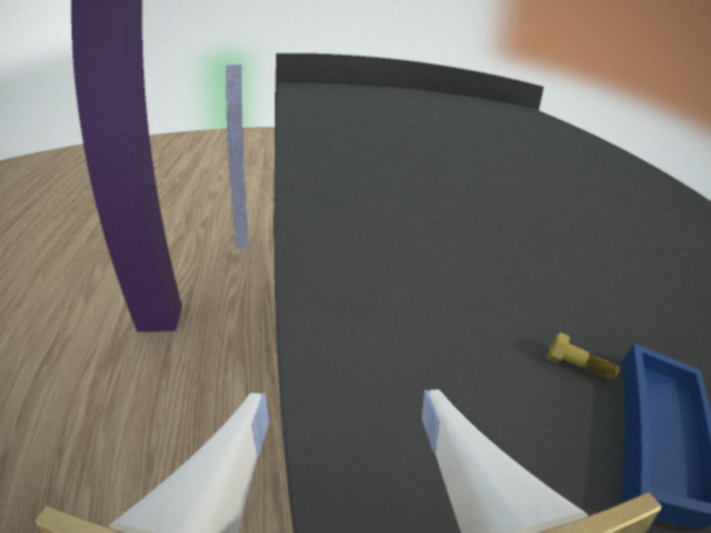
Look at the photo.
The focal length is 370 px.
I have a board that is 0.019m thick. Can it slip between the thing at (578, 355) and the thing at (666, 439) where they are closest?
No.
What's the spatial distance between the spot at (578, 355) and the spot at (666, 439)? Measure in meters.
0.077
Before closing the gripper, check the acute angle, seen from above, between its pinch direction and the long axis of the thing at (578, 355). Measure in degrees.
36
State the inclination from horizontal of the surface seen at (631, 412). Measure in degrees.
90
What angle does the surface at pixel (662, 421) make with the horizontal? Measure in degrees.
0
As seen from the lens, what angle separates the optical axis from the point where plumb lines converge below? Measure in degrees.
56
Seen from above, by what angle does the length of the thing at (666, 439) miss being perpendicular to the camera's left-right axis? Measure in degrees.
26
